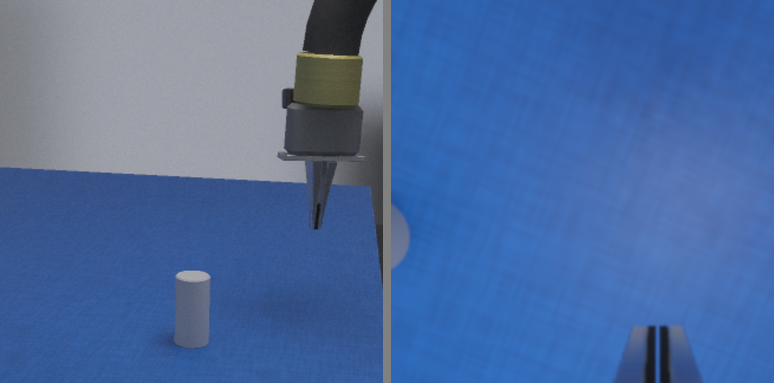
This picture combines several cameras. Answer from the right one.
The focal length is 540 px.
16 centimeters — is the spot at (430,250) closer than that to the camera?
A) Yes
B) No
B) No
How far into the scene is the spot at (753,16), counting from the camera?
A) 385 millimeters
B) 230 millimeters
B) 230 millimeters
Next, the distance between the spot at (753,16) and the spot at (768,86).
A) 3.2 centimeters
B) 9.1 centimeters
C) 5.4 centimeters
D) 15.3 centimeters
A) 3.2 centimeters
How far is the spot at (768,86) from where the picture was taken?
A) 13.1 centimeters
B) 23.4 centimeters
B) 23.4 centimeters
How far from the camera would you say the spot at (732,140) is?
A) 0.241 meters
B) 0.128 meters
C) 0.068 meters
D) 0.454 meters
A) 0.241 meters
